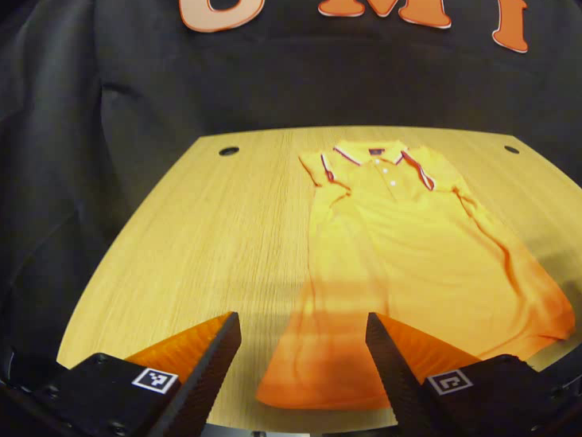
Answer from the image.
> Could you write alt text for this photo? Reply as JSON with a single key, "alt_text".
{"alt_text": "A yellow-orange collared shirt spread out on a light wooden table, with two gripper fingers in the foreground and a dark cloth behind."}
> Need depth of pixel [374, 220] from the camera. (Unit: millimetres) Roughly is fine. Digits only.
332
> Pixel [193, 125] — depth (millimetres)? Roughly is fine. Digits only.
696
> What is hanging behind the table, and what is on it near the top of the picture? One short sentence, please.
A dark cloth hangs behind the table, with orange letter-like shapes on it.
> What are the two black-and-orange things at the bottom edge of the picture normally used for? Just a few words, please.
Gripping and picking up objects
